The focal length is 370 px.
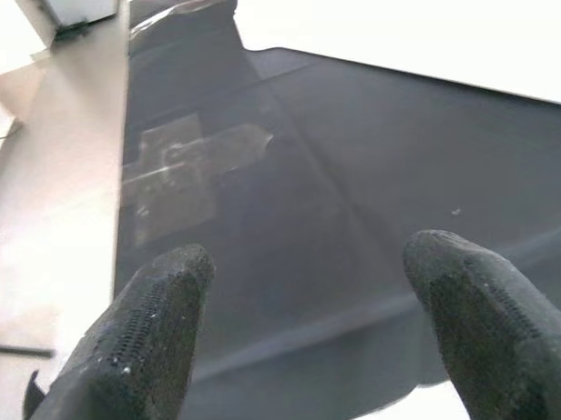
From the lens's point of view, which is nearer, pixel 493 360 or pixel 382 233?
pixel 493 360

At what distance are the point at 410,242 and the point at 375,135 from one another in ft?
0.732

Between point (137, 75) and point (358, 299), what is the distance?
1.617 feet

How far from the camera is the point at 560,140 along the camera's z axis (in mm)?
254

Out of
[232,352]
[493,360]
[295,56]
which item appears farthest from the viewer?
[295,56]

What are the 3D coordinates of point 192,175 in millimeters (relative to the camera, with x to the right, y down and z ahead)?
(-78, -31, 331)

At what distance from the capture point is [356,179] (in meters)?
0.276

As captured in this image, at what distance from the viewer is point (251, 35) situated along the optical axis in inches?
19.32

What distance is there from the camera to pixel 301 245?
9.55 inches

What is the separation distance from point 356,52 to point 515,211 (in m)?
0.253

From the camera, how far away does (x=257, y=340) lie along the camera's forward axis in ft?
0.679

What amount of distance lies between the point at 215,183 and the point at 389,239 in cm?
15.3

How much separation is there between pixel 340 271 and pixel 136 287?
6.44 inches

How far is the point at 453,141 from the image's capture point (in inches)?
11.02

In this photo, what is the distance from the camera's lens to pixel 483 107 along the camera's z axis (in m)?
0.299

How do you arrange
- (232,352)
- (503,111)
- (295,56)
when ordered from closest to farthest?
(232,352) < (503,111) < (295,56)

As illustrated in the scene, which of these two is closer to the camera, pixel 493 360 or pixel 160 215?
pixel 493 360

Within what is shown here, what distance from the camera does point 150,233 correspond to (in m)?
0.288

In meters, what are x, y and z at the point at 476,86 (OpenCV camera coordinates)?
(0.172, -0.108, 0.321)

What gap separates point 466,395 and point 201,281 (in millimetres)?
61

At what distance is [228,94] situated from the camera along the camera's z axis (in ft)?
1.399

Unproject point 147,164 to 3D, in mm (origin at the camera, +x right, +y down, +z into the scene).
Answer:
(-129, -45, 363)

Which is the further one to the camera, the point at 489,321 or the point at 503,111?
the point at 503,111
